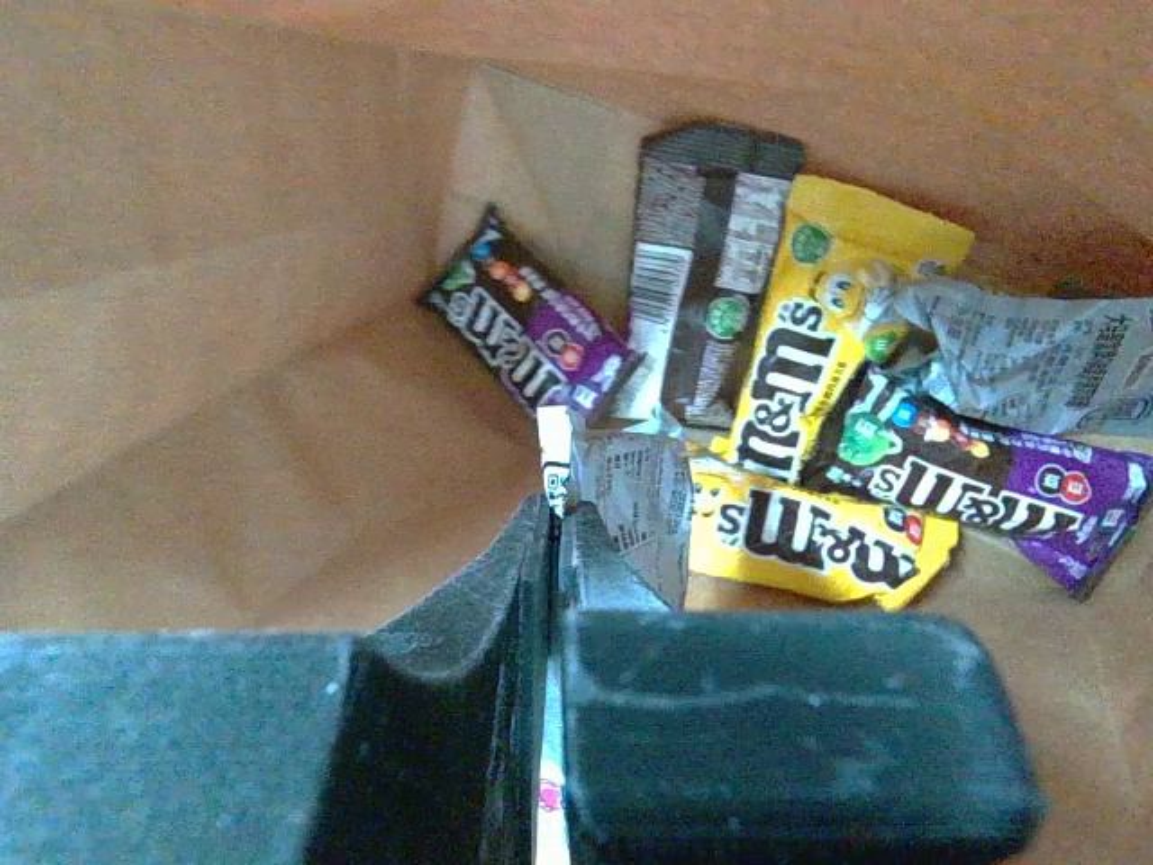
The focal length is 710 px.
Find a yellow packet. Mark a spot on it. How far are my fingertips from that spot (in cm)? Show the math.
Where the fingertips would meet: at (575, 507), depth ≈ 14.9 cm
Yellow packet: at (831, 319), depth ≈ 26.9 cm
Ahead = object depth - fingertip depth = 26.9 - 14.9 = 12.0 cm
Right of the fingertips ≈ 9.5 cm
Down from the fingertips ≈ -5.8 cm
Total distance = √(ahead² + right² + down²) = √(12.0² + 9.5² + (-5.8)²) = 16.4 cm
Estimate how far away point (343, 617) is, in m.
0.242
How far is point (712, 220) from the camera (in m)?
0.276
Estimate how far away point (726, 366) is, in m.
0.288
